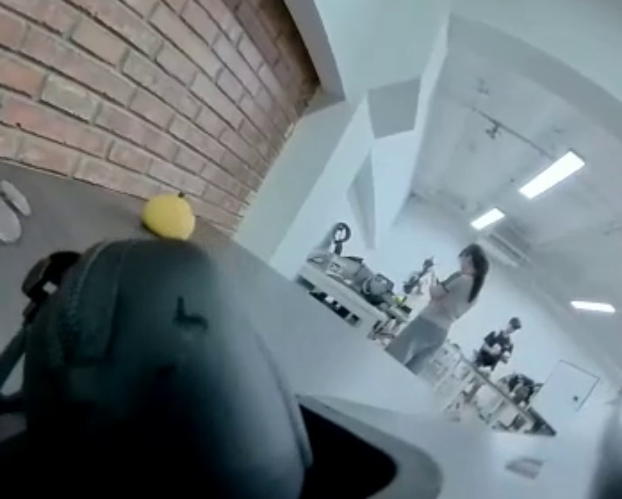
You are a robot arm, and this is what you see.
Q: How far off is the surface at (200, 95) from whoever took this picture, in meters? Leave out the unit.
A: 0.591
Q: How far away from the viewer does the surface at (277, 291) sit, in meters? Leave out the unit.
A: 0.577
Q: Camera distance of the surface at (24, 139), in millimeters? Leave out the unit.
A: 267
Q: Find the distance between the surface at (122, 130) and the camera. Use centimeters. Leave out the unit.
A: 44.6
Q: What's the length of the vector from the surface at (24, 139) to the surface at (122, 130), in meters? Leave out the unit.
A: 0.207
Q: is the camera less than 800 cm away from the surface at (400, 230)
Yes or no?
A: yes
